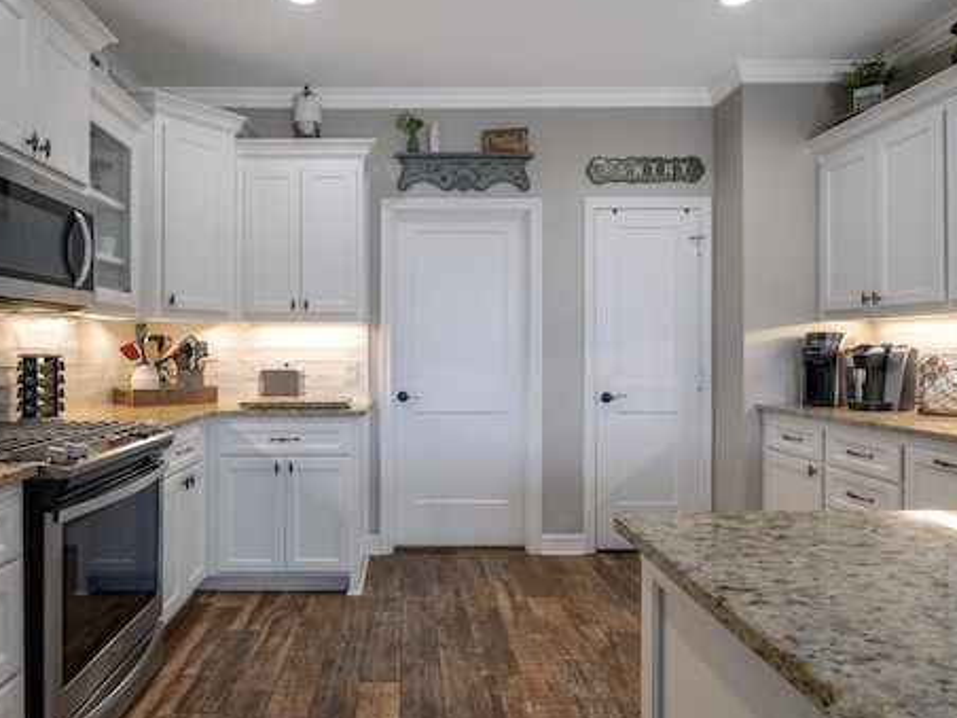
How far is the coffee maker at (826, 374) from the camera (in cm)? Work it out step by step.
Opposite edges: (824, 331), (819, 407)
Actual span ≈ 39.5 cm
Apparent span = √((824 - 819)² + (407 - 331)²) = 76 px
Focal length ≈ 620 px
Distance from the camera = focal length × actual span / apparent span = 620 × 39.5 / 76 = 322.2 cm
